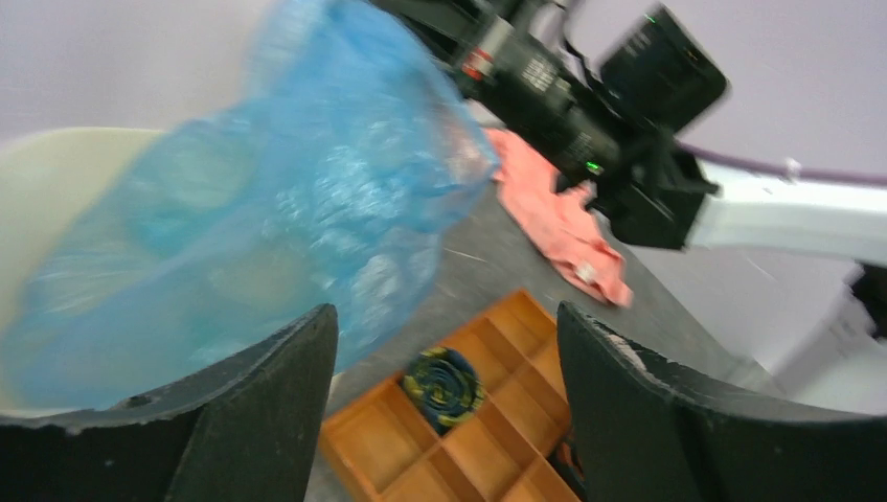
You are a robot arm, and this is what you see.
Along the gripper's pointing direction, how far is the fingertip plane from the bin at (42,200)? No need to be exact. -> 5 inches
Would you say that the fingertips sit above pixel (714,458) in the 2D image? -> yes
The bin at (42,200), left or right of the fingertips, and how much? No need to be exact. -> left 10 inches
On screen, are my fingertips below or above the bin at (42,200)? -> below
